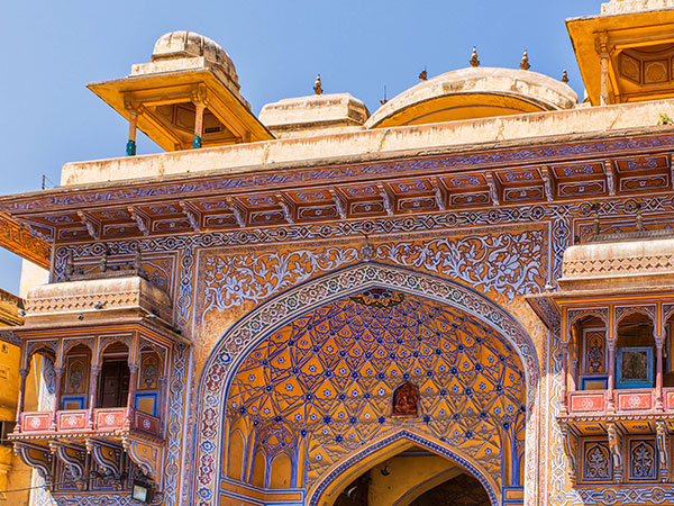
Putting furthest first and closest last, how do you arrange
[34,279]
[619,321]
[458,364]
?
1. [34,279]
2. [458,364]
3. [619,321]

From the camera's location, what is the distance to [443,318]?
12935 millimetres

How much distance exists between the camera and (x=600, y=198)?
12.1 metres

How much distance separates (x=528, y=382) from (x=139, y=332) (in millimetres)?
3797

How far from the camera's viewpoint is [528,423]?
1206cm

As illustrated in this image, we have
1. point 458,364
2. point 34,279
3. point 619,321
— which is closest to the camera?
point 619,321

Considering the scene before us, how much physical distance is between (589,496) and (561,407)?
32.2 inches

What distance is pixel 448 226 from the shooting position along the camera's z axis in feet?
41.3

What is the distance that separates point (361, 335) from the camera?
1355 cm

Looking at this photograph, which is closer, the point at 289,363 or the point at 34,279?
the point at 289,363

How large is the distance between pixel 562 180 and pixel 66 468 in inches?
230

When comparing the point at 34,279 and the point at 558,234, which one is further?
the point at 34,279

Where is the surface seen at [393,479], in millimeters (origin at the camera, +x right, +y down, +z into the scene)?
(675, 2693, 15272)

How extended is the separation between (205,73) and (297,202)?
8.45 ft

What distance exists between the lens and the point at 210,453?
12.9m

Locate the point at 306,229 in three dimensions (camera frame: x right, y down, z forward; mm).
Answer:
(-315, -235, 13102)

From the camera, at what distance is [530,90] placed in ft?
52.7

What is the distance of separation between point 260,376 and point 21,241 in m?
3.28

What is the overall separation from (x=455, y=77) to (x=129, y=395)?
6.61 meters

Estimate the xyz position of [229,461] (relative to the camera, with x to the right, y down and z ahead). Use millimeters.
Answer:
(-1112, 2161, 13315)

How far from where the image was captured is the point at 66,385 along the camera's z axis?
13.7 meters

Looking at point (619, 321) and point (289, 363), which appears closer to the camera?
point (619, 321)

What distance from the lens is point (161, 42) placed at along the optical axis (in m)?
15.6
